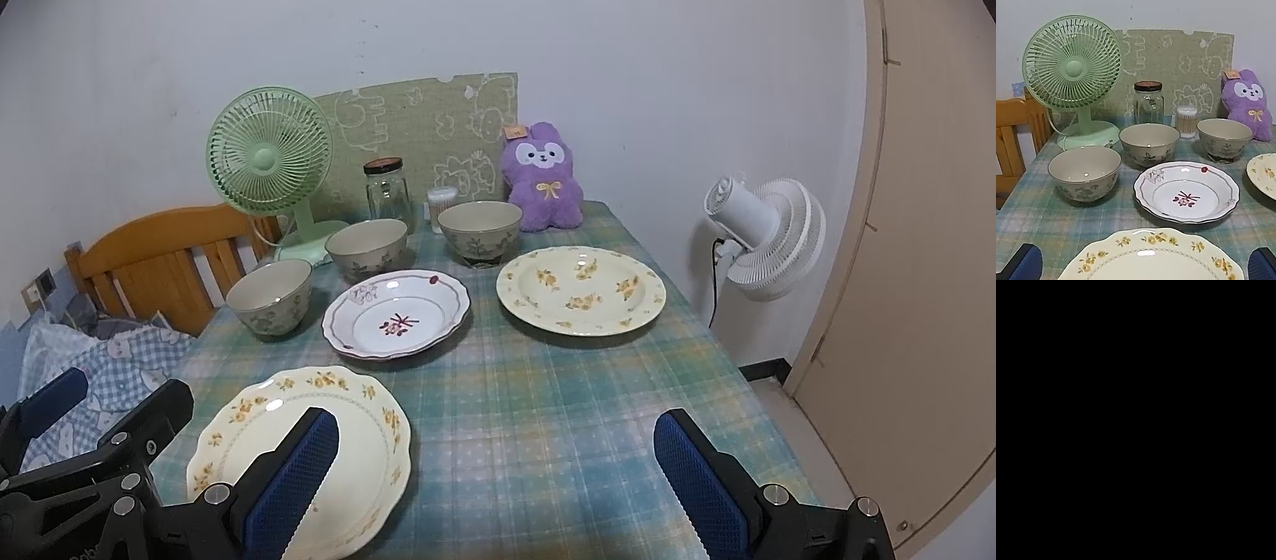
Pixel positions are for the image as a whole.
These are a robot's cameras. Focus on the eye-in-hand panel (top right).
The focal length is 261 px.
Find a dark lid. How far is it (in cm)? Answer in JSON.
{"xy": [1148, 86], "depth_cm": 61.2}
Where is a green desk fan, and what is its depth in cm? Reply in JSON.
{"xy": [1073, 76], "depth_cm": 48.5}
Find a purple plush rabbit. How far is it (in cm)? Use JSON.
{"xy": [1249, 106], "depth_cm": 64.4}
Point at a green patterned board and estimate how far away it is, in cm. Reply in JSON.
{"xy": [1179, 68], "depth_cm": 71.3}
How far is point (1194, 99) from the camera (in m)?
0.763
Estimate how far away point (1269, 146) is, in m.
0.640
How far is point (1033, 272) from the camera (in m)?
0.093
